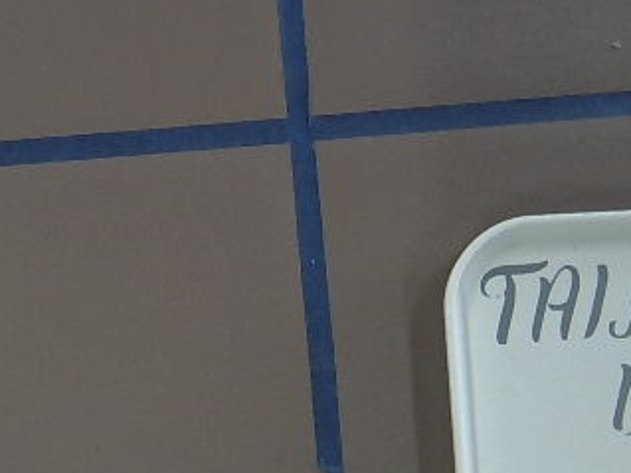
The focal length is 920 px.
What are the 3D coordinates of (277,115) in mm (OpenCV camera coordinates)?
(-15, -47, 365)

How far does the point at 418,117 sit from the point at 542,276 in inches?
3.08

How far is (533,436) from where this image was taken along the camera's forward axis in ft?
1.196

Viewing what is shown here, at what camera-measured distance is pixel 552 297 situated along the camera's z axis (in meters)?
0.371

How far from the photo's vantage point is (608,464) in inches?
14.49

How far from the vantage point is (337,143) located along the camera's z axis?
367 millimetres

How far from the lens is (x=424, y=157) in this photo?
1.220ft

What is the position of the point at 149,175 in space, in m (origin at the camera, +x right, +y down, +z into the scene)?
(-0.065, -0.024, 0.356)

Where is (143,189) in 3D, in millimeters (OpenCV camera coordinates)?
(-67, -19, 355)

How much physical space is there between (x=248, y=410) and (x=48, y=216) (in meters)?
0.108

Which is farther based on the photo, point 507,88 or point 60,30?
point 507,88

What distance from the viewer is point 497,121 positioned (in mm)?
377

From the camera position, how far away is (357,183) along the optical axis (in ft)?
1.204

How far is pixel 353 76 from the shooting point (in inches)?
14.60

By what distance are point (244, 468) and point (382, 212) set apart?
11.3cm

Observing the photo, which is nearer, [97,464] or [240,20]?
[97,464]

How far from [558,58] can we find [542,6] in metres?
0.021

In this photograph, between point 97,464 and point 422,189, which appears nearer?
point 97,464

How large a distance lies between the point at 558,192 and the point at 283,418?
0.458 feet

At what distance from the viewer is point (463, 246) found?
1.215 feet

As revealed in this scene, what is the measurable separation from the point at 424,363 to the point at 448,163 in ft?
0.259
